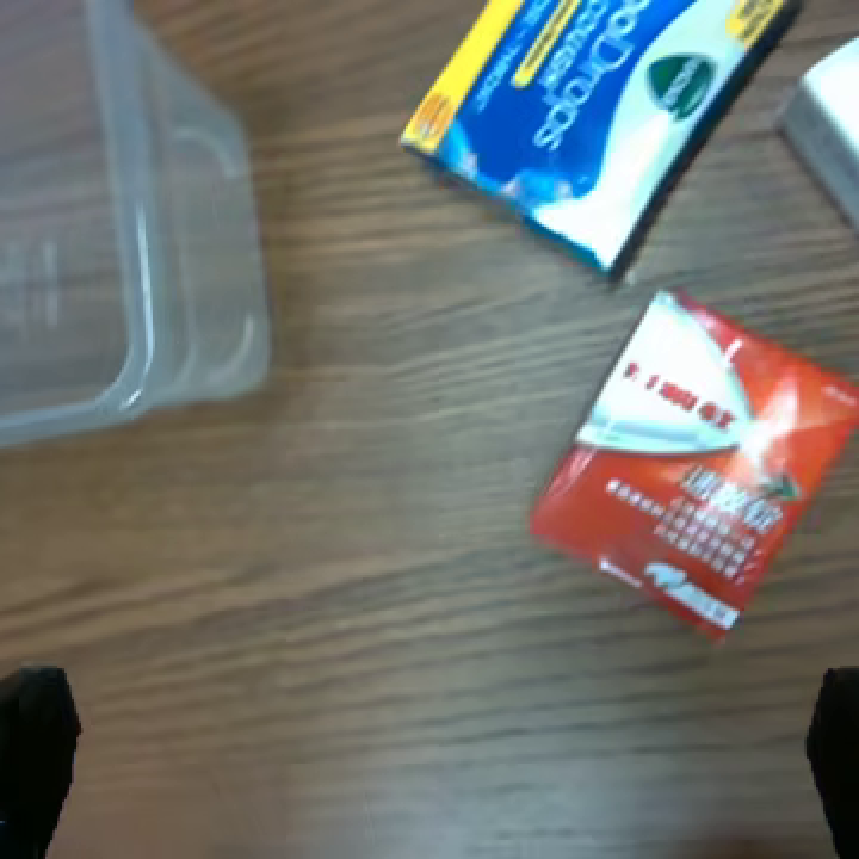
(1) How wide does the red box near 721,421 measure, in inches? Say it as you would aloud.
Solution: three inches
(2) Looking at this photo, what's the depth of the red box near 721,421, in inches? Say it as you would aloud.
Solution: nine inches
